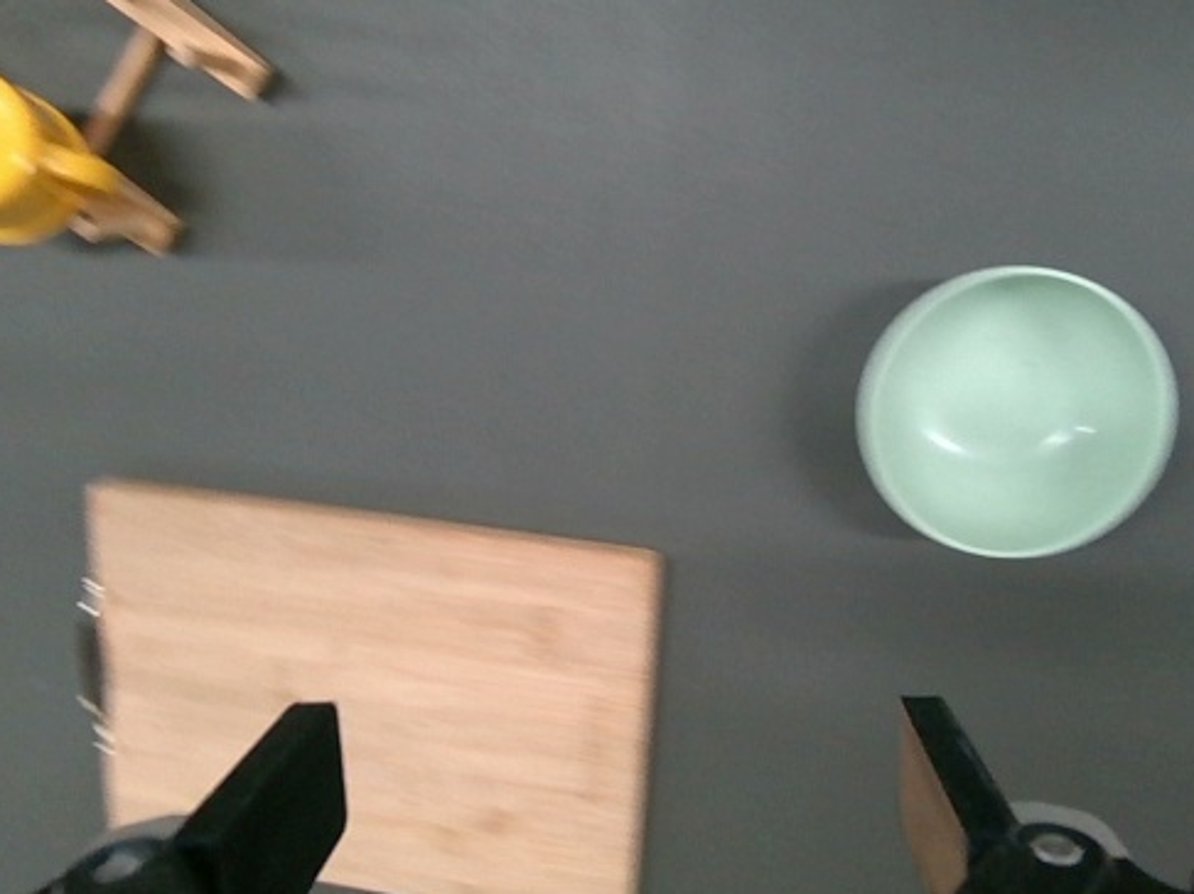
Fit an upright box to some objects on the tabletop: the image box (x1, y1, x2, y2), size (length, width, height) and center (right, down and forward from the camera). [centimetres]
1. light green bowl: [857, 268, 1177, 558], [13.6, 12.9, 5.1], [19.5, -1.9, 44.0] cm

